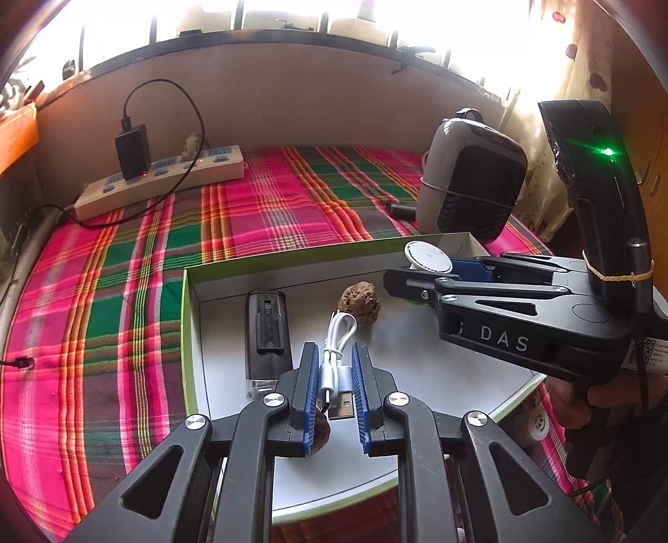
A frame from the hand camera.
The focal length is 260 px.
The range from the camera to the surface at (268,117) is 34.9 cm.
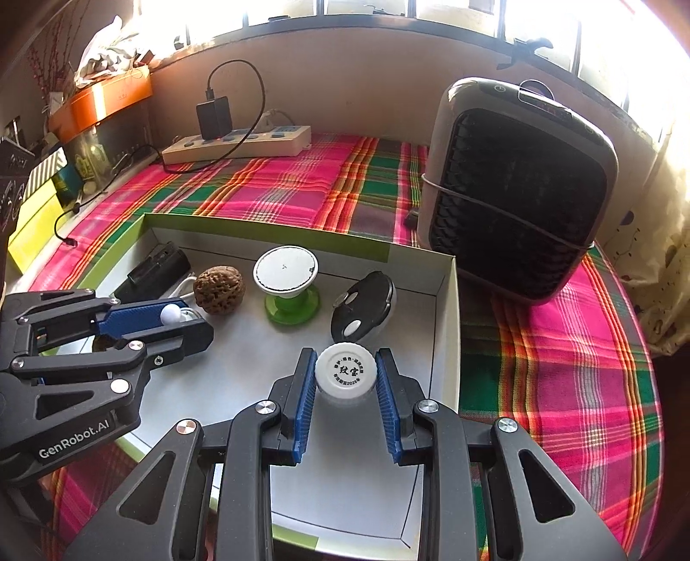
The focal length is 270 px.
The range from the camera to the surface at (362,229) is 20.7 cm.
